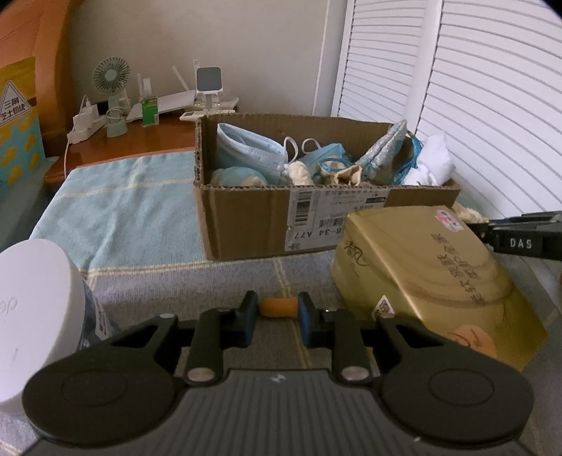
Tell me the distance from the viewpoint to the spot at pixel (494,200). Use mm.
277
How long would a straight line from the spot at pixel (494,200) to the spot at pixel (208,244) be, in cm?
37.5
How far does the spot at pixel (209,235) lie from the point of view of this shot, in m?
0.170
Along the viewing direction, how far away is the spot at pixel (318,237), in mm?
193
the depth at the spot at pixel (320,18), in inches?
24.7
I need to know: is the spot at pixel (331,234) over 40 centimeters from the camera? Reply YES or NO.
NO.
